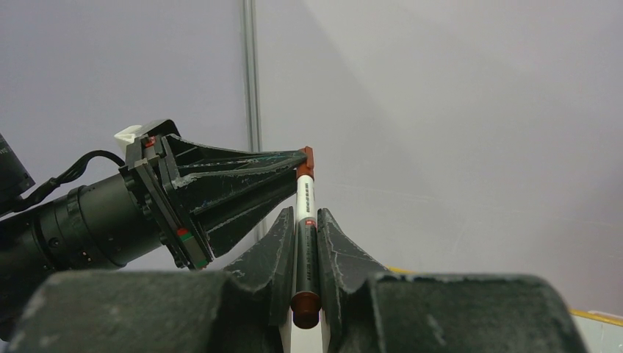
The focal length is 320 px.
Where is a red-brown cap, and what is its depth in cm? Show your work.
Pixel: (305, 304)
Endpoints: (305, 292), (305, 329)
Size in the image = 329 - 292 = 37 px
Physical size: about 1.2 cm
Distance from the camera = focal length * physical size / size in the image = 320 * 1.2 / 37 = 10.4 cm
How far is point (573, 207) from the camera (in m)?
0.603
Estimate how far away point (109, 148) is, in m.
0.598
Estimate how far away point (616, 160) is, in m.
0.556
